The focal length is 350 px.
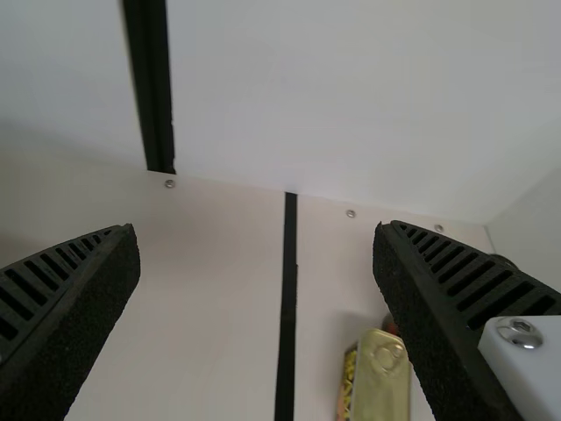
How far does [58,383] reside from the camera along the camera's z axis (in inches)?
2.72

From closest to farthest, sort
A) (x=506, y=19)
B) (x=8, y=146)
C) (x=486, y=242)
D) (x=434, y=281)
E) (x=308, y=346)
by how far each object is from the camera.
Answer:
1. (x=434, y=281)
2. (x=506, y=19)
3. (x=308, y=346)
4. (x=8, y=146)
5. (x=486, y=242)

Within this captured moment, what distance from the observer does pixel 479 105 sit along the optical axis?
37.1 centimetres

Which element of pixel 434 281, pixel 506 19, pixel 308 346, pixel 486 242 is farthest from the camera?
pixel 486 242

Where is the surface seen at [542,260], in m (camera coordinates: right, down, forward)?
(0.334, 0.065, 0.436)

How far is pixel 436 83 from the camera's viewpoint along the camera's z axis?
0.352 metres

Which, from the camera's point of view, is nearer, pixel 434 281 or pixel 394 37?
pixel 434 281

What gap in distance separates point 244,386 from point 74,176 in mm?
335

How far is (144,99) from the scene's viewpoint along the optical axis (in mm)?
380

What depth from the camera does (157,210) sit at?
0.437 metres

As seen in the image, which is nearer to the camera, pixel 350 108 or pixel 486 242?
pixel 350 108

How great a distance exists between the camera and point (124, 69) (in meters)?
0.353

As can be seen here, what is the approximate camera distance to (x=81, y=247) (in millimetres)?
96

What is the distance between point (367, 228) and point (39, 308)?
0.452 metres

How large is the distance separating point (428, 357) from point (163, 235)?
0.385 metres

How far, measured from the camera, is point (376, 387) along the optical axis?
0.320m

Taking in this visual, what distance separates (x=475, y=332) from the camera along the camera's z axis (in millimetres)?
67

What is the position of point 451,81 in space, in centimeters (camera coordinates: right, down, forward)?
(17.4, -13.1, 34.8)

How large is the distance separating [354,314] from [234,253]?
0.529ft

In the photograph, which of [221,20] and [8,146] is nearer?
[221,20]

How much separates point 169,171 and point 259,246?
165 mm

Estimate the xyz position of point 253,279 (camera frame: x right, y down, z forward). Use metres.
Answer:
(-0.032, 0.082, 0.408)

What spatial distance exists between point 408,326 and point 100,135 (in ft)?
1.458
